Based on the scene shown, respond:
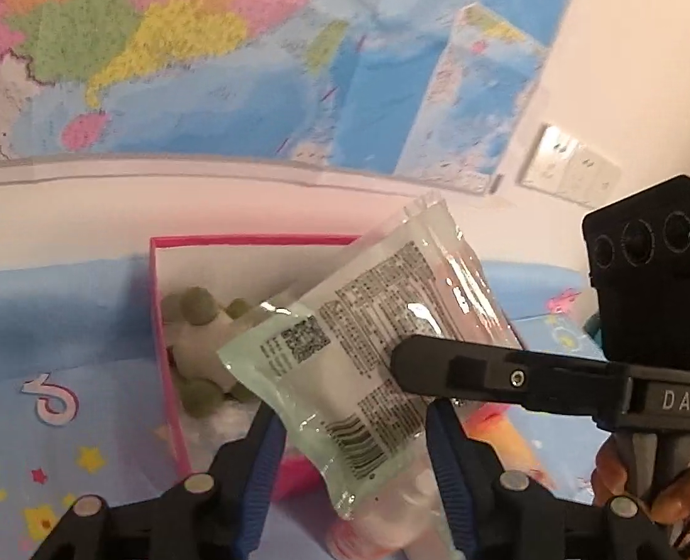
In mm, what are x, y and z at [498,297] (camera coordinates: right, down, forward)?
(218, 22, 523)

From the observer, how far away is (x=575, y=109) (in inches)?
15.09

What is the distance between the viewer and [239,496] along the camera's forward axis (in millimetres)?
70

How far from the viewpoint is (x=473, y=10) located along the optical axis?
26.8cm

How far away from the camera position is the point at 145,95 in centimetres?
22.6

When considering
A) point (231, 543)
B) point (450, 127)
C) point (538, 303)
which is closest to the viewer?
point (231, 543)

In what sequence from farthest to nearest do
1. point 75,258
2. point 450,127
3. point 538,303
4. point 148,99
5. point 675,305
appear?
point 538,303 > point 450,127 > point 75,258 > point 148,99 > point 675,305

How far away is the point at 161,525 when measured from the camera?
5.7 cm

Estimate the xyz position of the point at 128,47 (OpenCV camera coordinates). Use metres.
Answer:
(-0.147, -0.163, 0.200)

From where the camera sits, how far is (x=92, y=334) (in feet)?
0.90

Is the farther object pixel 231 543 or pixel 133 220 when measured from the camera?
pixel 133 220

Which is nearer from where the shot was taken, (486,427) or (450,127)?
(486,427)

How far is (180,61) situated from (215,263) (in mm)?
154

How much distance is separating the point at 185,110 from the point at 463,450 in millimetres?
271

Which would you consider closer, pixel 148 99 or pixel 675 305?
pixel 675 305

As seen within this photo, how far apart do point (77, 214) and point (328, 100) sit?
21.7 cm

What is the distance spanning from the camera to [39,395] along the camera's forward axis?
0.22 metres

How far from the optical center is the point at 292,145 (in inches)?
11.68

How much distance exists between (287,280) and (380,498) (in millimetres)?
193

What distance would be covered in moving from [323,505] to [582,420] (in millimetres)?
345

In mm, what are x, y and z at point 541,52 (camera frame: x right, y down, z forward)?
(200, -244, 317)

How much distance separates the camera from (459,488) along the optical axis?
0.245ft

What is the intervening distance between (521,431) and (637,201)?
317mm
